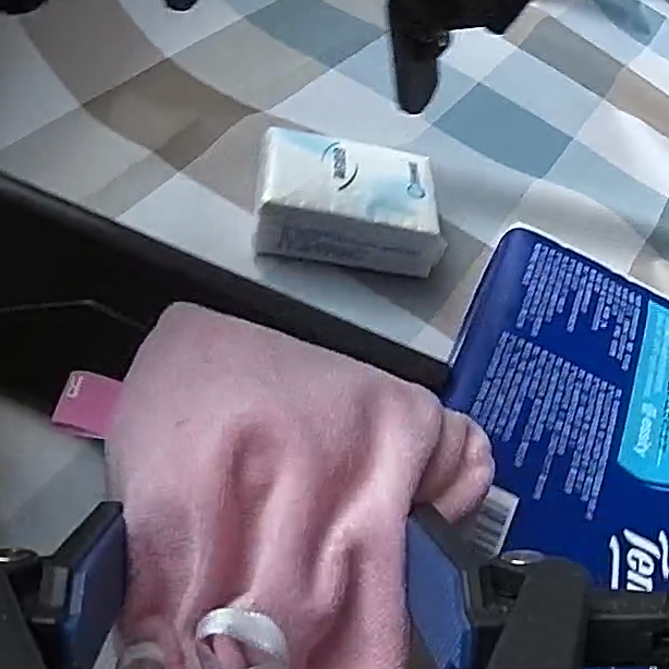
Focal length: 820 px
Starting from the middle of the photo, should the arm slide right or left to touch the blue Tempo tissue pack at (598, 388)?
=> right
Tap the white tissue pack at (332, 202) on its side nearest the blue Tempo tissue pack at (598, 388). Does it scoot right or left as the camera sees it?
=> left
